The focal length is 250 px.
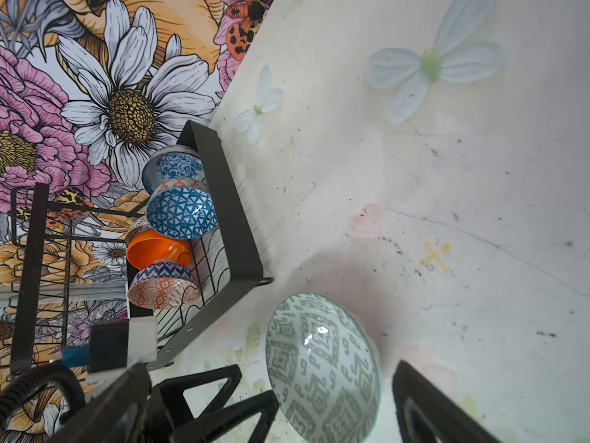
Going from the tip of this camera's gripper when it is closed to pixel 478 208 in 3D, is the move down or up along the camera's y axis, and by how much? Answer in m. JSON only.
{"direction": "up", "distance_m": 0.064}

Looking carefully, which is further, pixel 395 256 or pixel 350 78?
pixel 350 78

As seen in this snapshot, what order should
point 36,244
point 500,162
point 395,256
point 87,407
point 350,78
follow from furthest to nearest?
point 36,244 → point 350,78 → point 395,256 → point 500,162 → point 87,407

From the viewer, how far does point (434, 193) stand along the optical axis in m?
0.222

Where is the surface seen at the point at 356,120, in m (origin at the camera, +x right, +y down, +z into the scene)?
(0.063, -0.100, 0.279)

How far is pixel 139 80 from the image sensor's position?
411mm

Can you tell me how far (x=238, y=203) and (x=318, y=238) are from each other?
0.130 metres

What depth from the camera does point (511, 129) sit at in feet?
0.645

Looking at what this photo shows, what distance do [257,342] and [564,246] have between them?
1.028 ft

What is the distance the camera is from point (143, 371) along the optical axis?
0.257ft

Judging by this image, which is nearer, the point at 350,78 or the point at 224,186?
the point at 350,78

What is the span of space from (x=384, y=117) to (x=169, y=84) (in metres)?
0.385

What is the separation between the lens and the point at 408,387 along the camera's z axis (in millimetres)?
79

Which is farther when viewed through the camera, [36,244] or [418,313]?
[36,244]

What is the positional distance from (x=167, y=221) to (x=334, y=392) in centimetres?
32.9

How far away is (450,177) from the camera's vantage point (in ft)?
0.709

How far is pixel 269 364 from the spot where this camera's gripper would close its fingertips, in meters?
0.176

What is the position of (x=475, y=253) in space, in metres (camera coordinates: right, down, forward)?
(0.133, 0.023, 0.199)

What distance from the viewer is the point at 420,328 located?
0.704 feet

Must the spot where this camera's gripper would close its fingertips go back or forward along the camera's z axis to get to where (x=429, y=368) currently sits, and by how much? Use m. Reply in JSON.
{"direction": "forward", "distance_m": 0.116}

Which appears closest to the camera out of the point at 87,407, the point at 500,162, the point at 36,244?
the point at 87,407

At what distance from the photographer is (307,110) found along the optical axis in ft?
1.072

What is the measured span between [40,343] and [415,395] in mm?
976

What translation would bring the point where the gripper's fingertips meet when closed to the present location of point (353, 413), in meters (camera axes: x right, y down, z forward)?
(0.061, 0.101, 0.124)

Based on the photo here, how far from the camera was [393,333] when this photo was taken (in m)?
0.227

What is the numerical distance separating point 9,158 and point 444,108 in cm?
66.6

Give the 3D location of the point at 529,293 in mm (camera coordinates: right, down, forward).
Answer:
(152, 44, 178)
